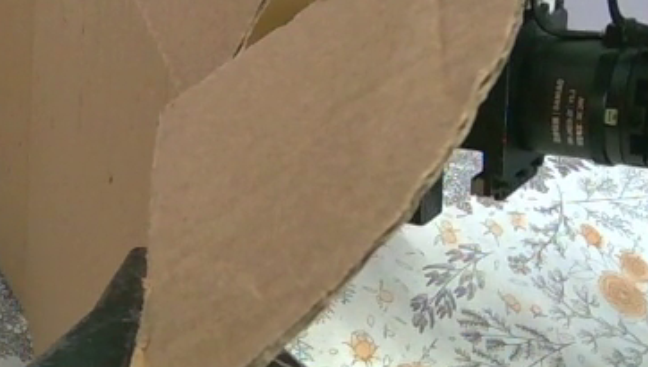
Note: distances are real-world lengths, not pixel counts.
* **distance between point (228, 281) and point (382, 59):** 29 mm
* **distance between point (364, 174) and point (278, 117):** 16 mm
* **distance between point (554, 42) and point (532, 301):** 254 mm
* **point (278, 117) distance to camera:** 90 mm
* **distance camera to point (532, 301):** 571 mm
